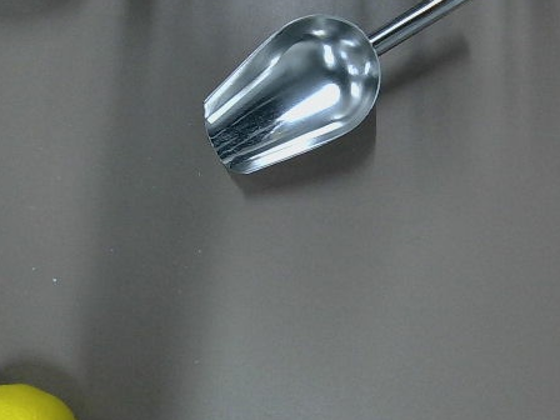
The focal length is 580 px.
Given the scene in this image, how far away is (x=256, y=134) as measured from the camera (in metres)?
0.456

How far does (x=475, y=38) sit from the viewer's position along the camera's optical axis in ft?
1.568

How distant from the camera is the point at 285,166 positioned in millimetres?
472

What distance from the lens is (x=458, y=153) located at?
0.467 meters

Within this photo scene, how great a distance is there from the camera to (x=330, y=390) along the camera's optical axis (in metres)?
0.449

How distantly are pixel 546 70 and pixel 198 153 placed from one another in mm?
296

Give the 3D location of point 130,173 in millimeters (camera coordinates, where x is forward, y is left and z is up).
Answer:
(477, 122, 30)

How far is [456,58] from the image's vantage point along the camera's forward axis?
47.7 cm

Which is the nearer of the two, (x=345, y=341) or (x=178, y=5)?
(x=345, y=341)

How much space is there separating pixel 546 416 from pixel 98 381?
348 millimetres

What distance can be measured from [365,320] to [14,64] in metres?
0.362

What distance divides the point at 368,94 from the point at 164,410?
0.951 ft

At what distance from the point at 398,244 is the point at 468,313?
0.076m

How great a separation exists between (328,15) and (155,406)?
347 millimetres

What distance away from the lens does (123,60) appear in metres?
0.489

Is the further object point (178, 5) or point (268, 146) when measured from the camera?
point (178, 5)

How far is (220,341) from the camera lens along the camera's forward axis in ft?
1.500

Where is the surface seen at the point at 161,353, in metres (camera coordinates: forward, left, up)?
(0.458, 0.093, -0.113)

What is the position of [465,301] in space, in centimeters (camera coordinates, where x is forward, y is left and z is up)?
(45.3, -14.6, -7.2)

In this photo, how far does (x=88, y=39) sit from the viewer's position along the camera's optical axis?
493 mm

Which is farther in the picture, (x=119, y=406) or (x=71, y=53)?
(x=71, y=53)
